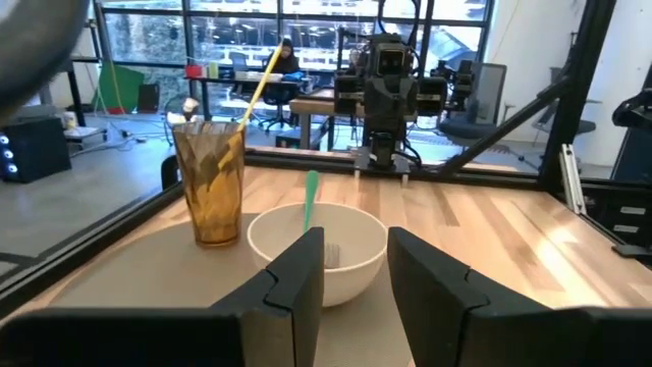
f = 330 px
| finger-to-amber cup at 209,142 gap | 12.8 in |
| left or right from the fingertips to the green handle at 309,193 | left |
| remaining TCP advance to the green handle at 309,193 | 12.2 in |
